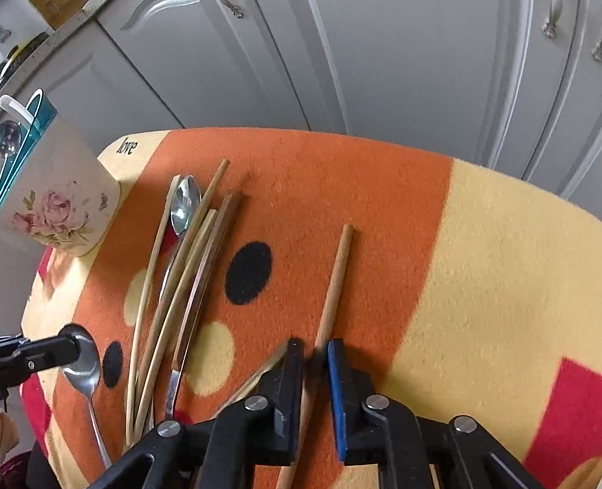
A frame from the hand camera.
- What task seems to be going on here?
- The gripper seems to be picking up a chopstick from the table.
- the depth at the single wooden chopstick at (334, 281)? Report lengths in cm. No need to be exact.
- 13 centimetres from the camera.
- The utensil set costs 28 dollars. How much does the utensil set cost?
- 28 dollars
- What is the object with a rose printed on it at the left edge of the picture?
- It is a pale container with utensils standing in it.
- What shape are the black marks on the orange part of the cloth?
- Oval
